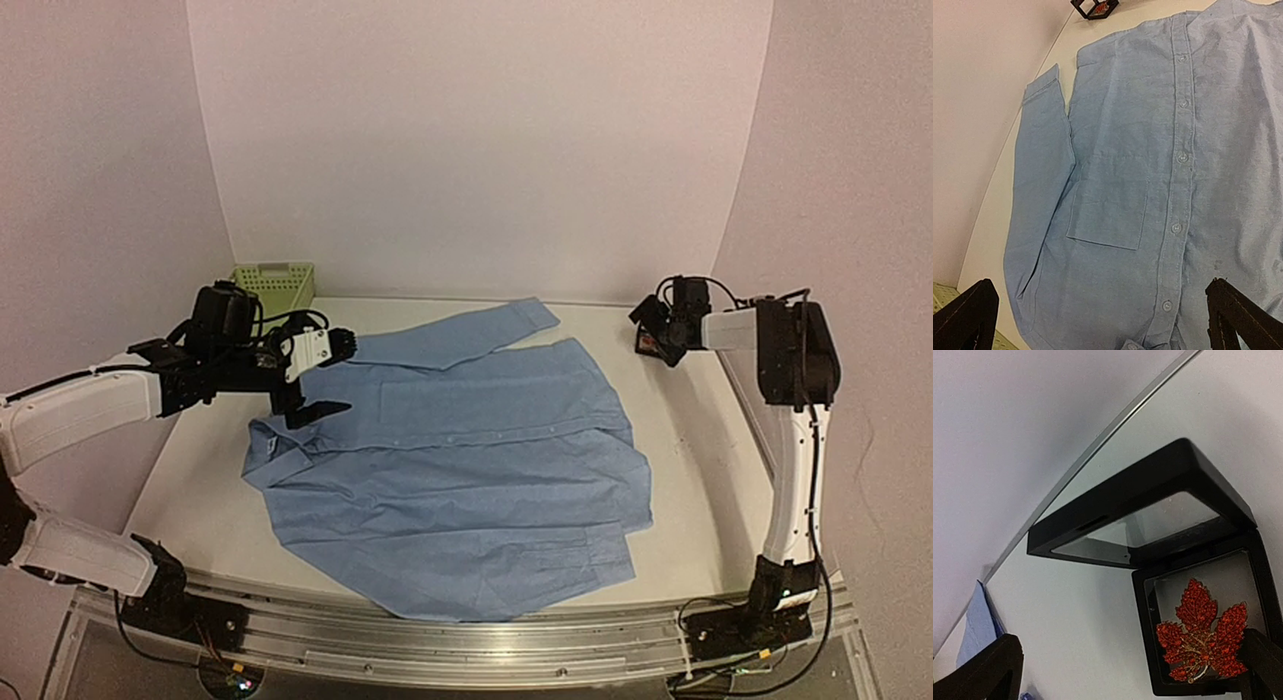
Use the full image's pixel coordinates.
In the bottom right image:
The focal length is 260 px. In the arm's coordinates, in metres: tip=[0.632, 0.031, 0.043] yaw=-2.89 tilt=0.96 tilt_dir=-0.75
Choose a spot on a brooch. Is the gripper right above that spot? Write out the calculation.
Brooch: pixel (1202, 636)
Spot straight below the gripper: (1164, 641)
Gap right in the picture: about 0.020 m
Gap up in the picture: about 0.003 m
Picture right, in the arm's axes = (cos(yaw), sin(yaw)) = (cos(-2.89), sin(-2.89)) = (-0.969, -0.249)
Picture up, in the arm's axes = (-sin(yaw), cos(yaw)) = (0.249, -0.969)
Move = gap right * picture right + gap up * picture up = 0.020 * (-0.969, -0.249) + 0.003 * (0.249, -0.969) = (-0.019, -0.008) m
Target = tip + move = (0.632, 0.031) + (-0.019, -0.008) = (0.613, 0.023) m
Length of the move = sqrt((-0.019)^2 + (-0.008)^2) = 0.021 m
Lined up (within 0.02 m)? 0.021 >= 0.02, so no
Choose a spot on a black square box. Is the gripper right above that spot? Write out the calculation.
Black square box: pixel (1120, 514)
Spot straight below the gripper: (1164, 641)
Gap right in the picture: about 0.022 m (as if seen from straight overhead; perspective puts the point's pixel left of the landing spot)
Gap up in the picture: about 0.045 m
Picture right, in the arm's axes = (cos(yaw), sin(yaw)) = (cos(-2.89), sin(-2.89)) = (-0.969, -0.249)
Picture up, in the arm's axes = (-sin(yaw), cos(yaw)) = (0.249, -0.969)
Move = gap right * picture right + gap up * picture up = 0.022 * (-0.969, -0.249) + 0.045 * (0.249, -0.969) = (-0.010, -0.049) m
Target = tip + move = (0.632, 0.031) + (-0.010, -0.049) = (0.622, -0.018) m
Length of the move = sqrt((-0.010)^2 + (-0.049)^2) = 0.050 m
Lined up (within 0.02 m)? 0.050 >= 0.02, so no
